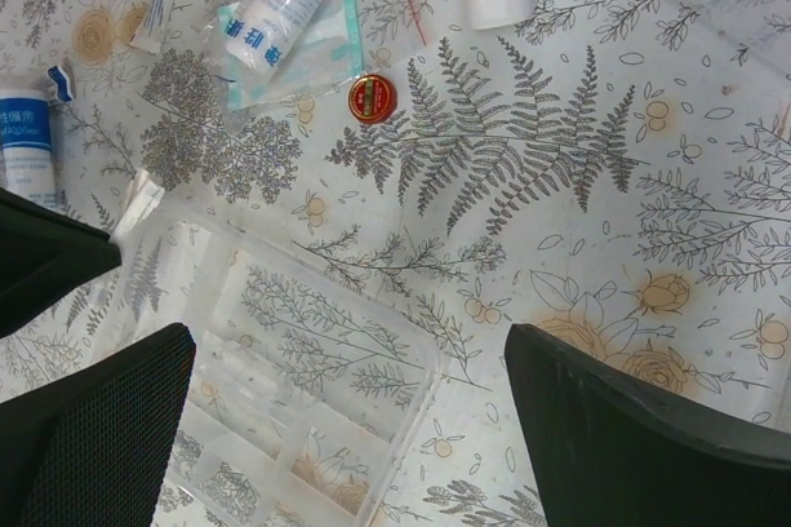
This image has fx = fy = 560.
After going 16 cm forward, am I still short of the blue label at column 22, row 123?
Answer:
yes
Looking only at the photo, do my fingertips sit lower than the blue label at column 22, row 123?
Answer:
yes
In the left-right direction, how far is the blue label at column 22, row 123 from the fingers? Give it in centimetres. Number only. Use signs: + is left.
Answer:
22.3
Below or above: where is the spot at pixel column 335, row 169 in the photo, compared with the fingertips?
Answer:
above
